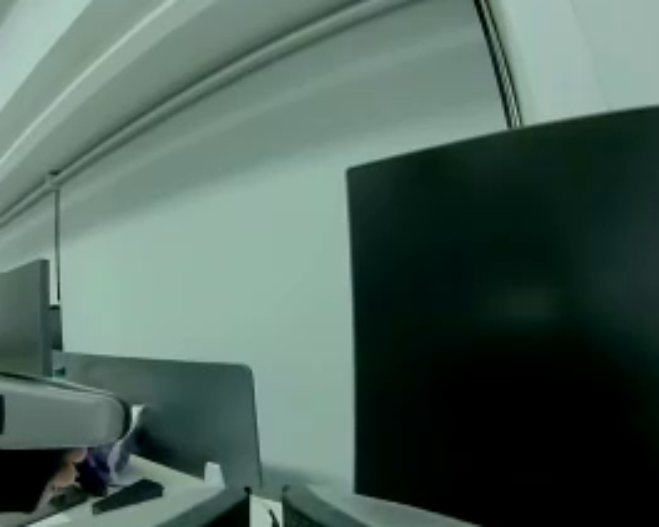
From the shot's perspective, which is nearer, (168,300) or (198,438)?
(198,438)

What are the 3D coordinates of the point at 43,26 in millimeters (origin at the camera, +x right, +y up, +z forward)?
(-961, 877, 990)

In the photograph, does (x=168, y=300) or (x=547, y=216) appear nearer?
(x=547, y=216)

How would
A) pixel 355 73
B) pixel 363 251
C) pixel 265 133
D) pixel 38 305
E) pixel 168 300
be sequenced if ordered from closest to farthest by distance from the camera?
1. pixel 363 251
2. pixel 38 305
3. pixel 355 73
4. pixel 265 133
5. pixel 168 300

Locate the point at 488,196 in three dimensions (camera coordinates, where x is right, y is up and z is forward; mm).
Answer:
(90, 38, 210)

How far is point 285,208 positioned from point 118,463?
2.267 feet

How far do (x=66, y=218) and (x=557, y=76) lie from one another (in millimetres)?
1738

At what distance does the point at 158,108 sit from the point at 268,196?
0.550m

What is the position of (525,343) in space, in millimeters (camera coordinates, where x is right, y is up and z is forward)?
(104, -40, 190)

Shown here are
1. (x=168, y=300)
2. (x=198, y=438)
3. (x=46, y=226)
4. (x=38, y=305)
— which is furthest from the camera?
(x=46, y=226)

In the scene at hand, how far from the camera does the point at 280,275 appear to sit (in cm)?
89.7

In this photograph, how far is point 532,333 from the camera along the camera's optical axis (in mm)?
189

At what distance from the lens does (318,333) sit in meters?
0.847

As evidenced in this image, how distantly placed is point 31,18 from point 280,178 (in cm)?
109.4

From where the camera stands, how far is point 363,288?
0.242 m

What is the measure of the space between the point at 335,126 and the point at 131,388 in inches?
29.80

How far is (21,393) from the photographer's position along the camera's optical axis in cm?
12.1

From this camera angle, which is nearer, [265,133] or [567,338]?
[567,338]

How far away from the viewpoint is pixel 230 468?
60.8cm

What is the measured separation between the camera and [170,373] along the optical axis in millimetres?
669

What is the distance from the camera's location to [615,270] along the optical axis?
17.3cm

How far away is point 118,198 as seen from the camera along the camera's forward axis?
122.8 centimetres

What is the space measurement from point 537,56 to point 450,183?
1.400 feet
